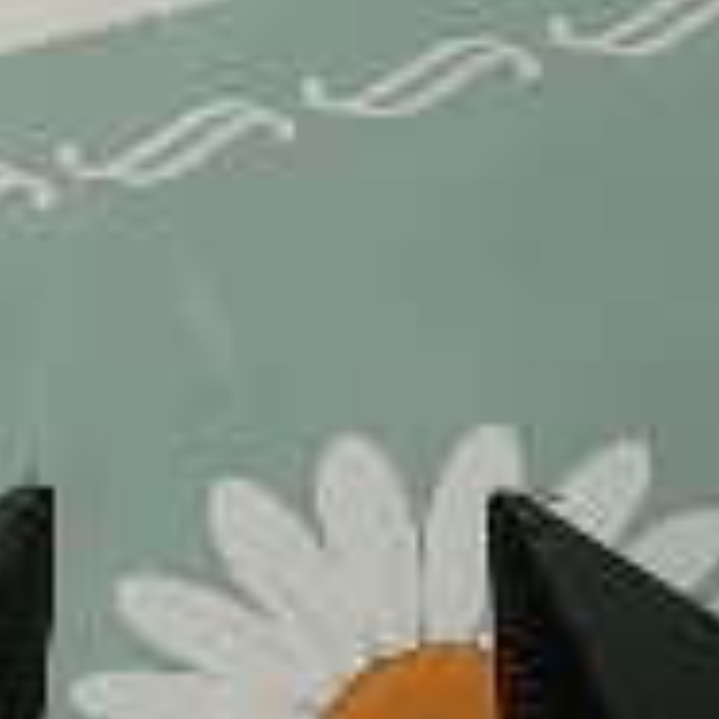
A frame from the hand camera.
what's the real distance point (88, 560) to point (197, 676)
[A] 2.8 centimeters
[B] 1.3 centimeters
=> [A] 2.8 centimeters
In this picture, how far from the camera is point (158, 197)?
[A] 15.4 centimeters
[B] 25.9 centimeters
[C] 9.1 centimeters
=> [B] 25.9 centimeters
Estimate, in the real 3D scene, the distance from point (305, 483) to point (158, 197).
[A] 8.8 centimeters
[B] 14.7 centimeters
[C] 24.6 centimeters
[D] 5.2 centimeters
=> [D] 5.2 centimeters
depth from camera for point (599, 65)
[A] 102.0 centimeters
[B] 51.2 centimeters
[C] 25.7 centimeters
=> [C] 25.7 centimeters
Estimate the camera's range to point (305, 483).
[A] 28.4 centimeters
[B] 55.4 centimeters
[C] 14.6 centimeters
[D] 7.5 centimeters
=> [A] 28.4 centimeters
